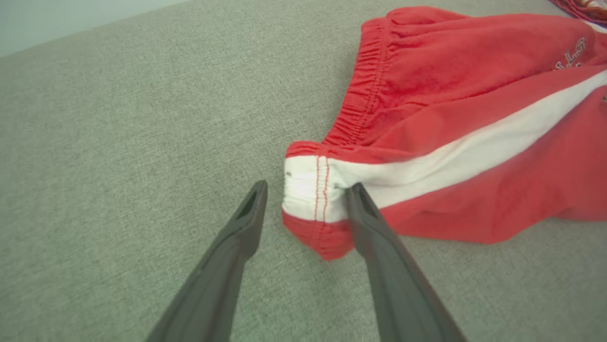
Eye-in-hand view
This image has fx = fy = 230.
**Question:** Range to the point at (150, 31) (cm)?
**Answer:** 20.7 cm

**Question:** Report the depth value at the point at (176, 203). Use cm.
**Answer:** 13.2 cm

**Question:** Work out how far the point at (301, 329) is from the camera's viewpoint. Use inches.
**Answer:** 4.5 in

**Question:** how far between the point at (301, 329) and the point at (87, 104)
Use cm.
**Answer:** 21.2 cm

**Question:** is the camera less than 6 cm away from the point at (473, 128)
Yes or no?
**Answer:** no

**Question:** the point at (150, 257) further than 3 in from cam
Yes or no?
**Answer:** yes

